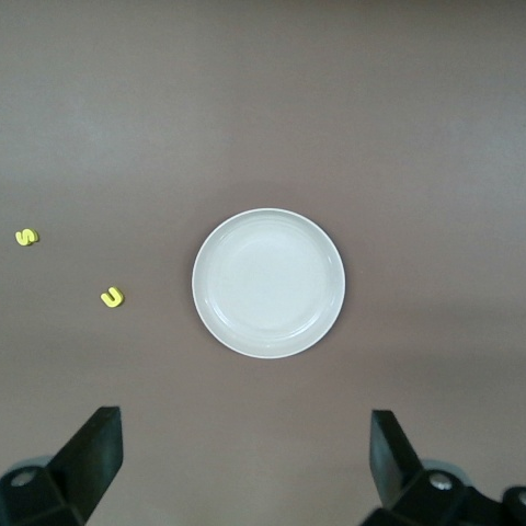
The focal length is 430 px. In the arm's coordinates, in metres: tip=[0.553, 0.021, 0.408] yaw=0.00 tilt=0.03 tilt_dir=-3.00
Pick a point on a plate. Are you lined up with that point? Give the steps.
Plate: at (269, 276)
Going straight down, the gripper lands at: (275, 272)
Error right in the image ~ -0.009 m
Error up in the image ~ -0.005 m
Image right, in the arm's axes = (cos(yaw), sin(yaw)) = (cos(0.00), sin(0.00)) = (1.000, 0.000)
Image up, in the arm's axes = (-sin(yaw), cos(yaw)) = (0.000, 1.000)
Move = error right * image right + error up * image up = -0.009 * (1.000, 0.000) + (-0.005) * (0.000, 1.000) = (-0.009, -0.005) m
Target = tip + move = (0.553, 0.021) + (-0.009, -0.005) = (0.544, 0.016) m
Length of the move = sqrt((-0.009)**2 + (-0.005)**2) = 0.010 m
Lined up (within 0.02 m)? 0.010 < 0.02, so yes
